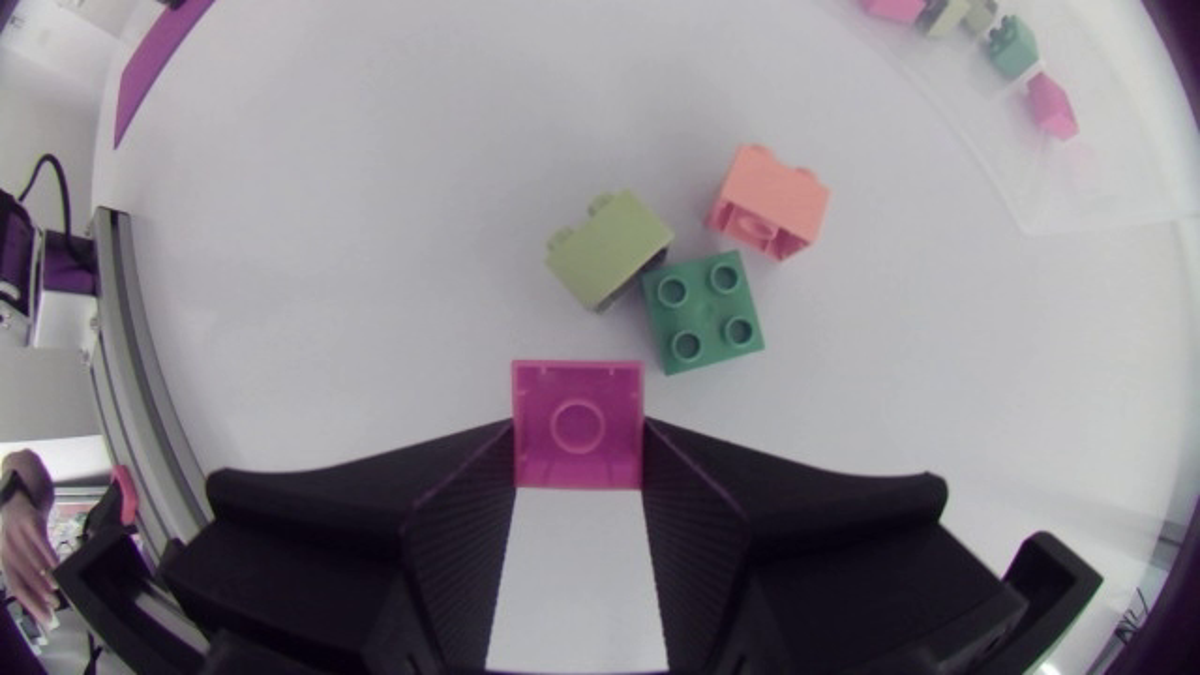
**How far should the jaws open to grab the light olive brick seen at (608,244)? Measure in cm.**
2.1 centimetres.

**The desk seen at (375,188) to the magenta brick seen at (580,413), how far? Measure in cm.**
12.9 centimetres.

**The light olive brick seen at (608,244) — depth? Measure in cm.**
11.3 centimetres.

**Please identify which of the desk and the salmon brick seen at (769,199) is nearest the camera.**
The salmon brick.

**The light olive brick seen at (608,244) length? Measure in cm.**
3.1 centimetres.

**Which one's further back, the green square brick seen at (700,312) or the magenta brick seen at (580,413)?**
The green square brick.

